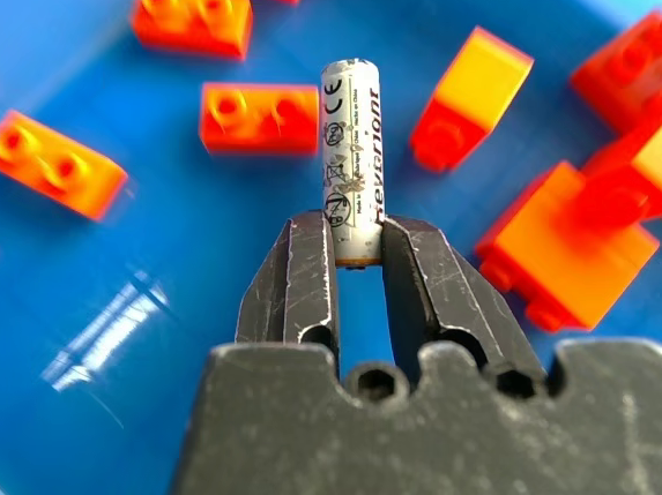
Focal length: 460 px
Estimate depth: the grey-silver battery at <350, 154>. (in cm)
10.2

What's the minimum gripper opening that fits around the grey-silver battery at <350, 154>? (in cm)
1.4

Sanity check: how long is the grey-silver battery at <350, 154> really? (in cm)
4.8

